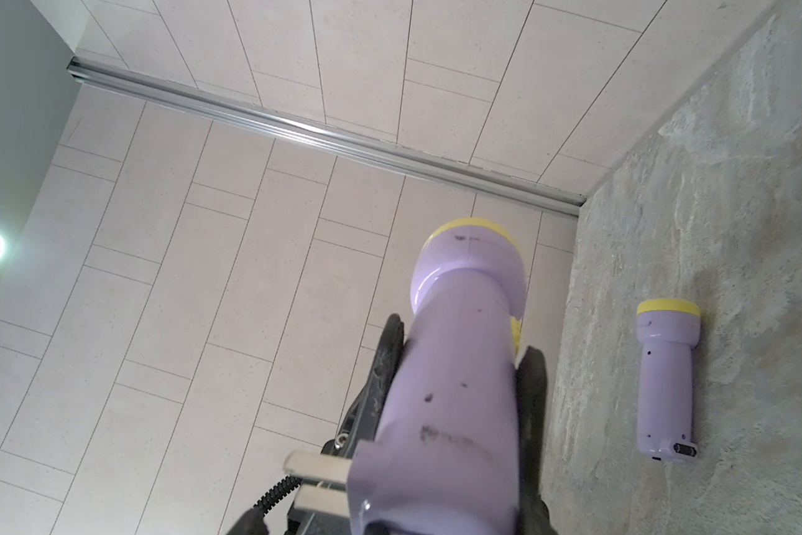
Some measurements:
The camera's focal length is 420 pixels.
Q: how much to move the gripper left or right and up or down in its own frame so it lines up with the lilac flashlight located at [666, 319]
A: right by 23.6 cm; down by 9.3 cm
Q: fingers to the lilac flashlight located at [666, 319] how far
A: 35.1 cm
